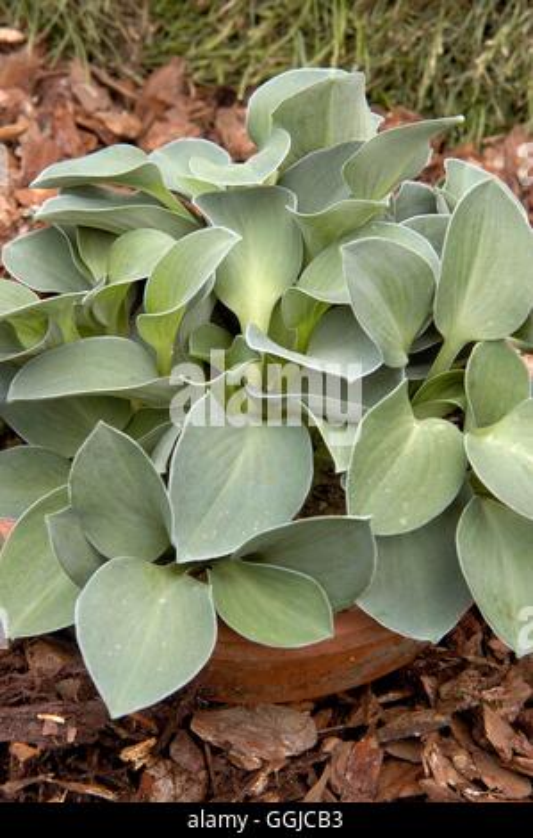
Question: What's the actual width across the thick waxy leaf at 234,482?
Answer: Approximately 65 mm.

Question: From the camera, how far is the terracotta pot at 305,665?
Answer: Approximately 919 mm.

